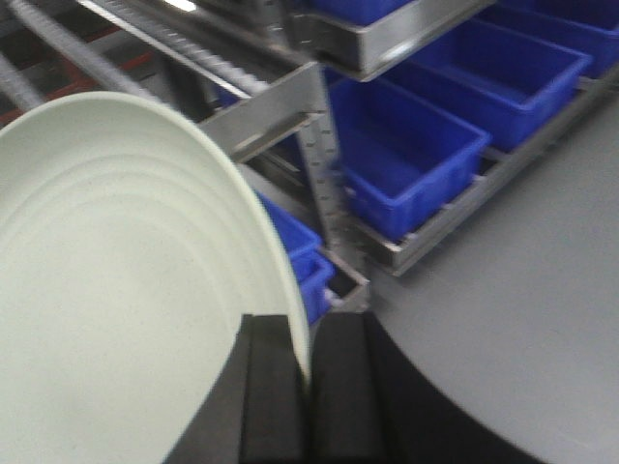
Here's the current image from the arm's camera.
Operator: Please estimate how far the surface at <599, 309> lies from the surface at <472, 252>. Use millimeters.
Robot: 354 millimetres
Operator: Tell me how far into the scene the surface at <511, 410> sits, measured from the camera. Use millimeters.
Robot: 1061 millimetres
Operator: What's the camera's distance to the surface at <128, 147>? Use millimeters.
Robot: 192 millimetres
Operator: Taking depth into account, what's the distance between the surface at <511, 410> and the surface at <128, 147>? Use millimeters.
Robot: 1115 millimetres
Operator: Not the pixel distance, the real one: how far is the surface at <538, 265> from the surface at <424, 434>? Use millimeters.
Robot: 1432 millimetres
